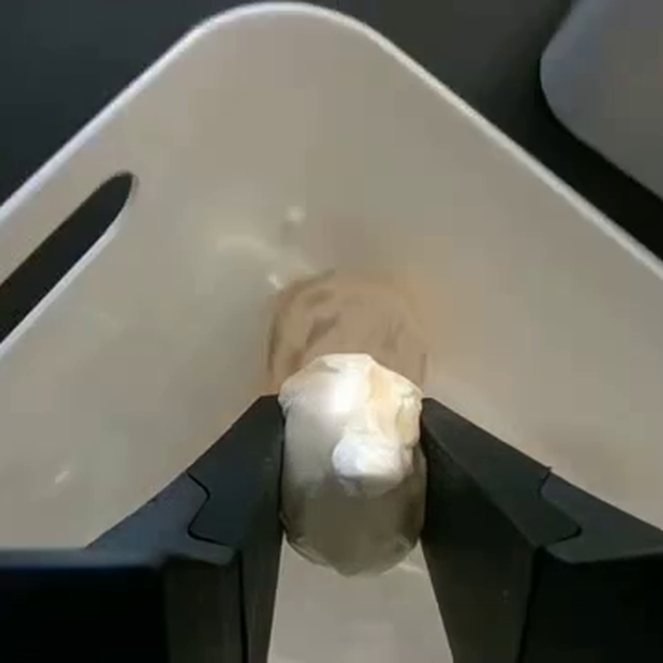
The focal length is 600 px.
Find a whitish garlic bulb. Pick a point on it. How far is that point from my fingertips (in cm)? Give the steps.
Where the fingertips would meet: pixel (361, 430), depth ~ 10.9 cm
Whitish garlic bulb: pixel (352, 468), depth ~ 8.6 cm
Ahead = object depth - fingertip depth = 8.6 - 10.9 = -2.3 cm
Right of the fingertips ~ -0.3 cm
Down from the fingertips ~ 0.2 cm
Straight-line distance = sqrt(ahead**2 + right**2 + down**2) = sqrt((-2.3)**2 + (-0.3)**2 + 0.2**2) = 2.3 cm
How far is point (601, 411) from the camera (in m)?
0.177
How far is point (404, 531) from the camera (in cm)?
9.1
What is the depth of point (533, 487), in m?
0.071
